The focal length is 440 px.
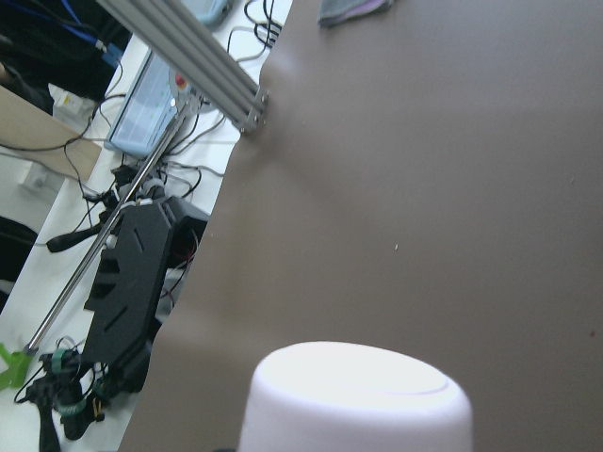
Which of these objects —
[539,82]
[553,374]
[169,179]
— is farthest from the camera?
[169,179]

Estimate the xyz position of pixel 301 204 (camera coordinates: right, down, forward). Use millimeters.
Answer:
(0, -31, 563)

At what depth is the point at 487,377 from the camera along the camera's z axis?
384 millimetres

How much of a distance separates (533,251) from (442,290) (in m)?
0.09

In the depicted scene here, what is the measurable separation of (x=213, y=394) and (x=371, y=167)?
0.33m

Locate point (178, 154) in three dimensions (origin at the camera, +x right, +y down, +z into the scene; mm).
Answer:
(-244, -146, 869)

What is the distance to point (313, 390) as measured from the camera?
0.15m

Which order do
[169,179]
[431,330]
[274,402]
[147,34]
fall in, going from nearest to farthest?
[274,402] < [431,330] < [147,34] < [169,179]

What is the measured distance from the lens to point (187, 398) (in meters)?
0.54

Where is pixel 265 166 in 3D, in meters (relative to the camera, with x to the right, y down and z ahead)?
(-0.052, -0.089, 0.622)

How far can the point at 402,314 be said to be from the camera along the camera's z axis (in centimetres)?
44.3

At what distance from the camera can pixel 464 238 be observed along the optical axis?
0.44m

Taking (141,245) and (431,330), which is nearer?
(431,330)

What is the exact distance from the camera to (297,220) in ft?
1.83

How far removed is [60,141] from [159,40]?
61.1cm

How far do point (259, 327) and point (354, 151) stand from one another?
247 mm

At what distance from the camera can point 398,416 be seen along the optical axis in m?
0.15

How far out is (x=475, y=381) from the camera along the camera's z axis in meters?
0.39

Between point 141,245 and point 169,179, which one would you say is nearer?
point 141,245

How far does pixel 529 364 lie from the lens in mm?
371

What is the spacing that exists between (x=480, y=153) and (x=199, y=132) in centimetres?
56.5

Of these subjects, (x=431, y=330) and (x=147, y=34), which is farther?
(x=147, y=34)

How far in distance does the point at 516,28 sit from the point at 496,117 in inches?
4.54
